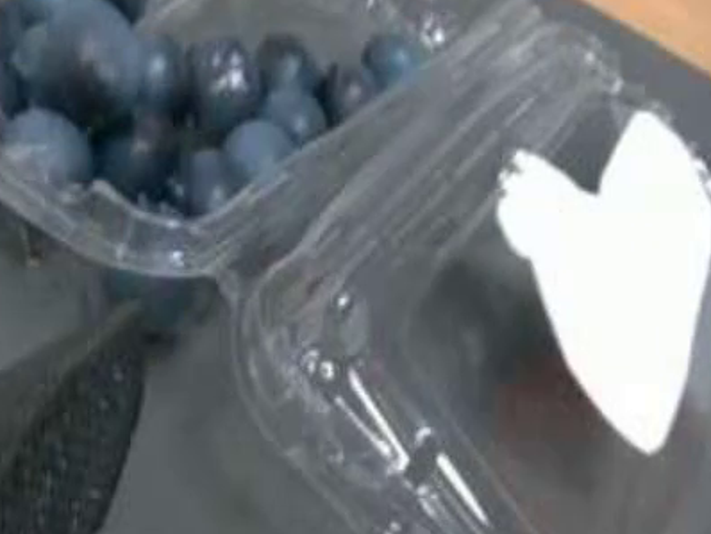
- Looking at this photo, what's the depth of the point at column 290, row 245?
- It's roughly 17.0 centimeters from the lens.
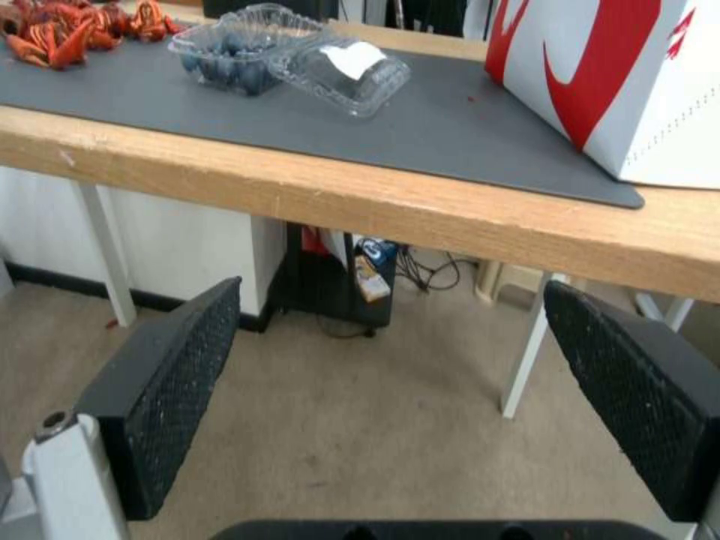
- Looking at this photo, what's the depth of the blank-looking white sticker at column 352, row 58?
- It's roughly 38.8 centimeters from the lens.
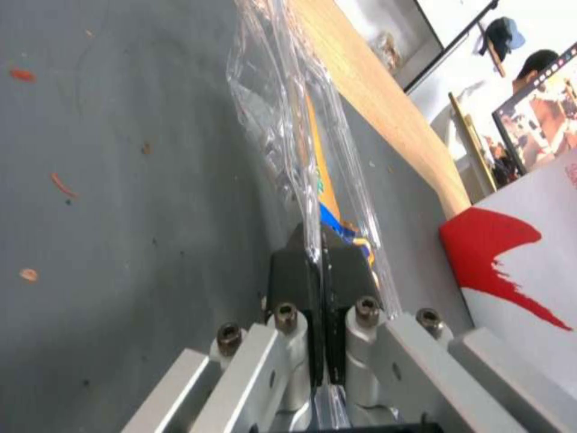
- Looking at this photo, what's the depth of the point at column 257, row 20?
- It's roughly 16.5 centimeters from the lens.
